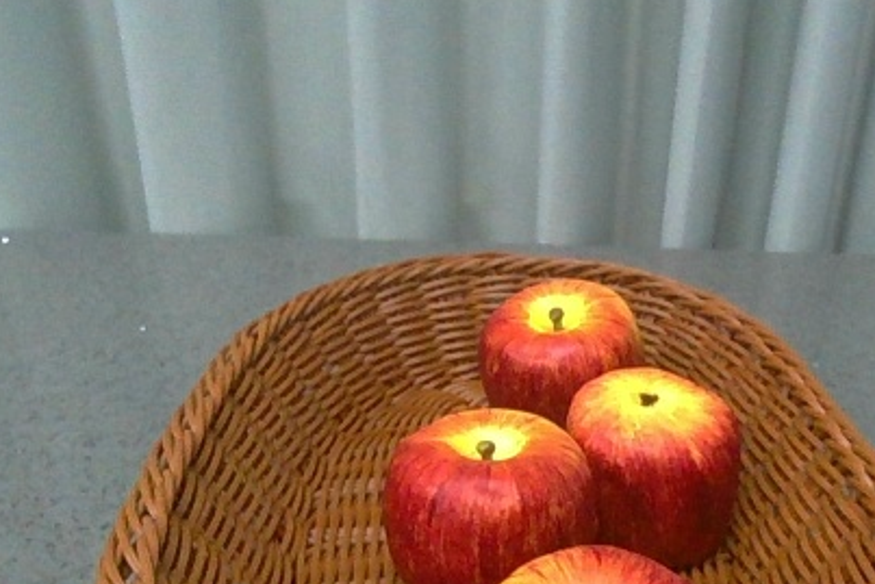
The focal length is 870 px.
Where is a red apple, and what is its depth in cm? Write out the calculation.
Position in the image: (489, 487)
Opposite edges: (391, 554), (574, 442)
Size in the image = √((574 − 391)² + (554 − 442)²) = 215 px
Real size ≈ 6.9 cm
Depth = focal length × real size / size in the image = 870 × 6.9 / 215 = 27.9 cm
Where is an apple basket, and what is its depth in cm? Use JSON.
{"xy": [257, 493], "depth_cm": 32.2}
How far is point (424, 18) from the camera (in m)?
0.614
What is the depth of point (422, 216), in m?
0.687
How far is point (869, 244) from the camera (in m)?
0.705
